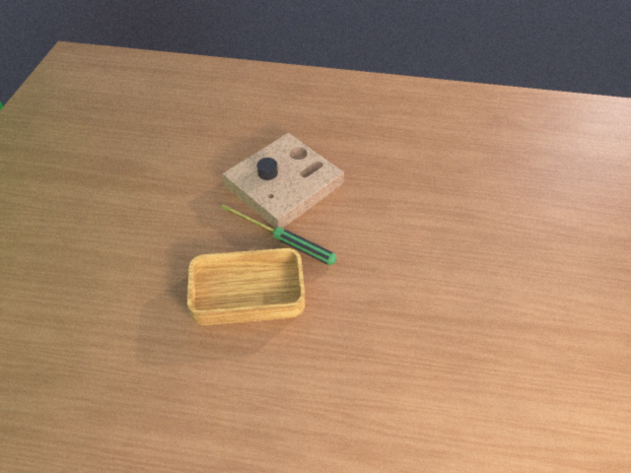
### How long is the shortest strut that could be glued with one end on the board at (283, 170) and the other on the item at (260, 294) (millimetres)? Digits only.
36

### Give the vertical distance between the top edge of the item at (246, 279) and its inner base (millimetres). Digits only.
17

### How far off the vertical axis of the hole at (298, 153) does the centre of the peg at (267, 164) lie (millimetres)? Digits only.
43

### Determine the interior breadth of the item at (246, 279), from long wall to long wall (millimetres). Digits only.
54

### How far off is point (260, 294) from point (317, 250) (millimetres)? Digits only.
66

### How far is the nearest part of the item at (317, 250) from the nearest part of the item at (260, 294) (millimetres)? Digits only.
10

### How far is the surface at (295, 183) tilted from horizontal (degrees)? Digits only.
0

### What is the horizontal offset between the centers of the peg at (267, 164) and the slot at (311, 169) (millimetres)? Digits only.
45

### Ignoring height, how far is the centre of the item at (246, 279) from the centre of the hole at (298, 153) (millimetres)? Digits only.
167

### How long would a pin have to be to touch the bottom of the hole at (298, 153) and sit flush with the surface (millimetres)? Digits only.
11

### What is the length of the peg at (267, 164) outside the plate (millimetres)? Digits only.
12

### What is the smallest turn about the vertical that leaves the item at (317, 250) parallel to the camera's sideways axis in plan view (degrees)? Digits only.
31

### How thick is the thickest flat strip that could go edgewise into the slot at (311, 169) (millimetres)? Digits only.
10

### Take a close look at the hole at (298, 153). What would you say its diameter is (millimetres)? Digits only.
20

